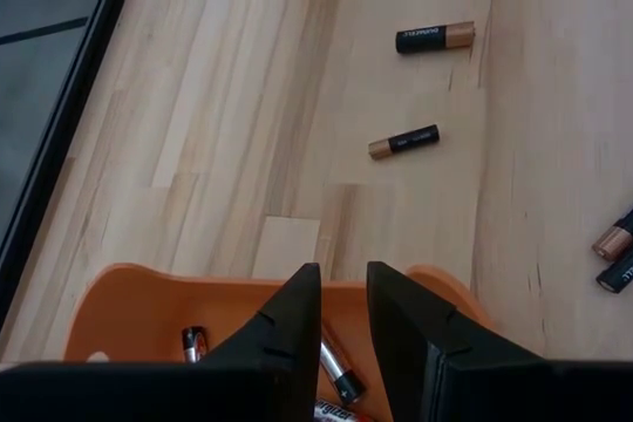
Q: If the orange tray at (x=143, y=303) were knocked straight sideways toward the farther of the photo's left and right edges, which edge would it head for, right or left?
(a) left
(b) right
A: b
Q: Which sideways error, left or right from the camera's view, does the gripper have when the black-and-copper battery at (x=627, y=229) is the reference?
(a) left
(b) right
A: a
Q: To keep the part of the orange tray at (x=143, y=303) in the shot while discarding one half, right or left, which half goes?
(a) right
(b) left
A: a
